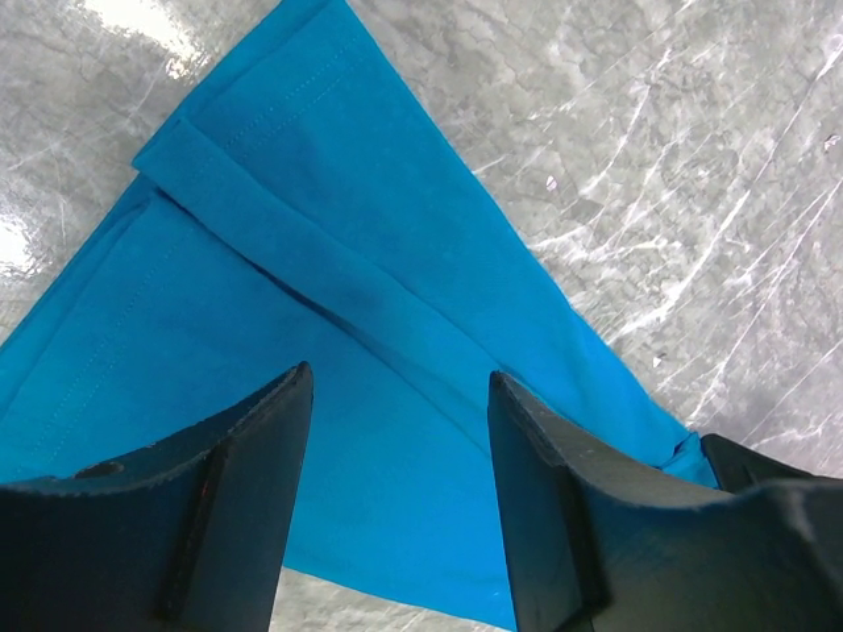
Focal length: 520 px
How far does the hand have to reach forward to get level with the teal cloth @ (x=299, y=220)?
7.7 centimetres

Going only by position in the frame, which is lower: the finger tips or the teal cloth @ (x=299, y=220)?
The finger tips

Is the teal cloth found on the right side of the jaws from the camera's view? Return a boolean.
False

